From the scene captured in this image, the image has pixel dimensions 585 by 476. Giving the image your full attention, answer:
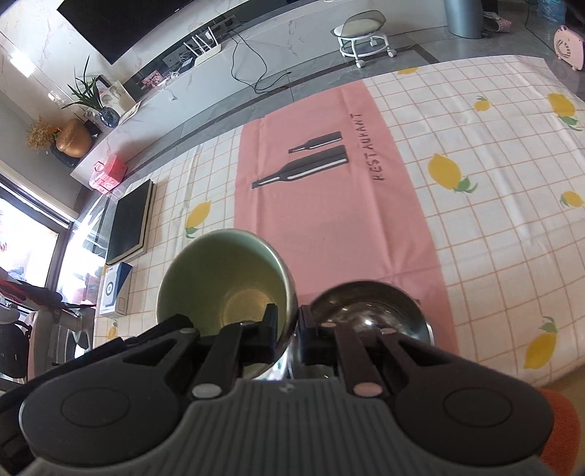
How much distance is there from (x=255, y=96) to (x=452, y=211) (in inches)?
56.44

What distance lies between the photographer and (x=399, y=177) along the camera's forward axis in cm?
36.6

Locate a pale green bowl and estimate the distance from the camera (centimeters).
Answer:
(219,278), 17.7 centimeters

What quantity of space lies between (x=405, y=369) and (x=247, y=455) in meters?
0.046

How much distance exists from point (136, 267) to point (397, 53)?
1.498m

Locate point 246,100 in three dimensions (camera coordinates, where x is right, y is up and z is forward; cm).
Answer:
(-24.9, 85.0, 142.8)

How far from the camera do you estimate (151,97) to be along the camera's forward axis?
146.3 centimetres

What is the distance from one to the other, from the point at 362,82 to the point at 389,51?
0.945m

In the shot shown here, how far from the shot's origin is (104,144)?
167.0 cm

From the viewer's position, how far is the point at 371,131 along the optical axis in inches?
16.59

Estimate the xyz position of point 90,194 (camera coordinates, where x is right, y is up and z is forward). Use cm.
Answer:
(-185.2, 48.9, 204.5)

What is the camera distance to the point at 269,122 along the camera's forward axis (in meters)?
0.550

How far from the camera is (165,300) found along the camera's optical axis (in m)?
0.160

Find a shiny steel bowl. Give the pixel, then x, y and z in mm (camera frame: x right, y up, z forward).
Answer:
(369,304), at (71, -51, 232)

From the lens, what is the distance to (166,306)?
6.30 inches

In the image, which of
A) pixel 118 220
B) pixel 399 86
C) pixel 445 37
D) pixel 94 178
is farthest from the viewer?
pixel 94 178

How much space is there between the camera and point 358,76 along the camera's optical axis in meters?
1.118

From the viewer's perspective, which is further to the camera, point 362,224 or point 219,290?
point 362,224

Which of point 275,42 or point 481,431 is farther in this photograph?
point 275,42
